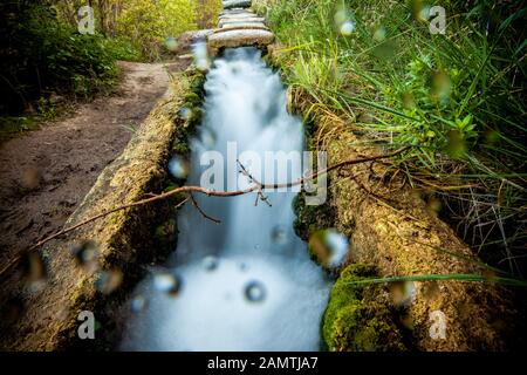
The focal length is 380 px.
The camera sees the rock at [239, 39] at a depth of 3.51 m.
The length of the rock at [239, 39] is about 0.60 m.
